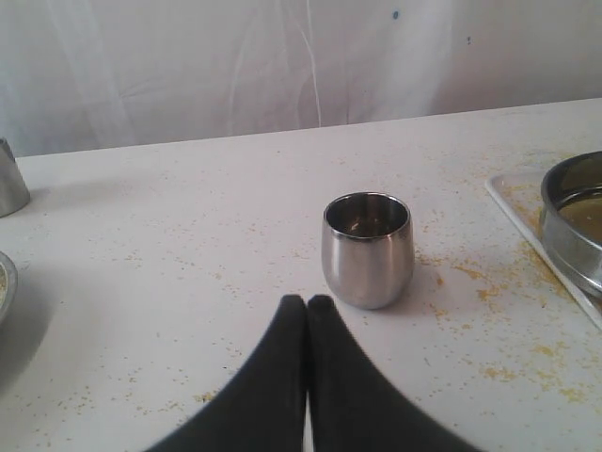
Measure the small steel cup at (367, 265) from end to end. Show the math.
Actual size ~ 9.4 cm
Edges: (367, 192), (367, 309)
Size in the image = 309 - 192 = 117 px
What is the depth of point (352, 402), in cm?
7.1
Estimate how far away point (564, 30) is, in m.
0.73
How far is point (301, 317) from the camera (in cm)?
10.1
